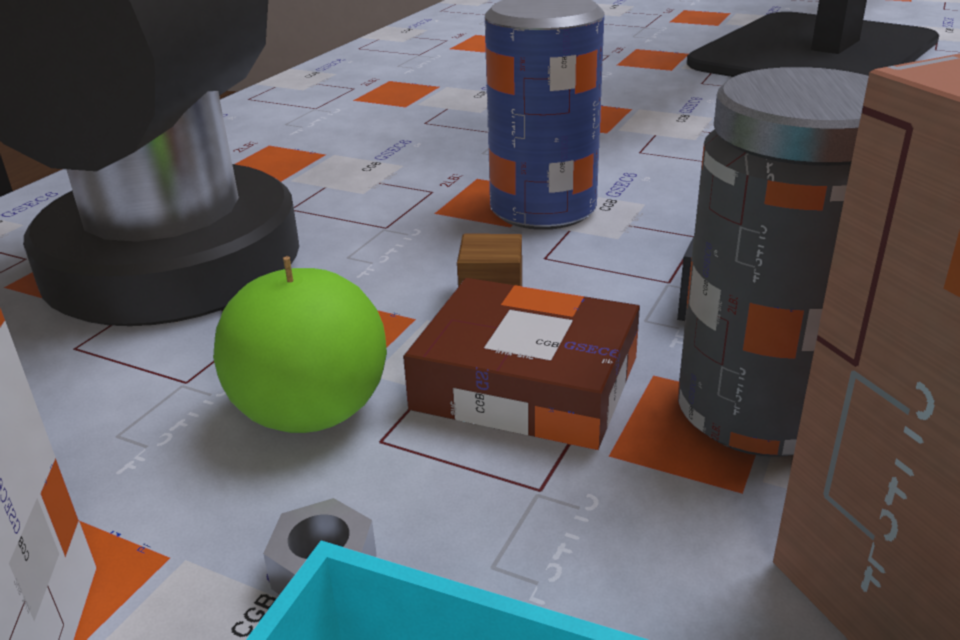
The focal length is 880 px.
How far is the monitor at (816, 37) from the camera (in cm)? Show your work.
Physical size ≈ 20.1 cm
Edges: (718, 38), (938, 37)
Size in pixels = √((938 − 718)² + (38 − 37)²) = 220 px
Depth = focal length × physical size / size in pixels = 880 × 20.1 / 220 = 80.4 cm
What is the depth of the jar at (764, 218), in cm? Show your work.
Physical size ≈ 14.2 cm
Edges: (720, 442), (794, 67)
Size in pixels = √((794 − 720)² + (442 − 67)²) = 382 px
Depth = focal length × physical size / size in pixels = 880 × 14.2 / 382 = 32.7 cm
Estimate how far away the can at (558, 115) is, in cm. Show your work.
Physical size ≈ 6.4 cm
Edges: (487, 115), (600, 115)
Size in pixels = 600 − 487 = 113 px
Depth = focal length × physical size / size in pixels = 880 × 6.4 / 113 = 49.8 cm
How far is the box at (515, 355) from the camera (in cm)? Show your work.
Physical size ≈ 9.0 cm
Edges: (419, 335), (626, 379)
Size in pixels = √((626 − 419)² + (379 − 335)²) = 212 px
Depth = focal length × physical size / size in pixels = 880 × 9.0 / 212 = 37.4 cm
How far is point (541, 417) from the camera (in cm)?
35.4
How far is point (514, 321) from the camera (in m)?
0.383
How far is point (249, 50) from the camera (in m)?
0.467
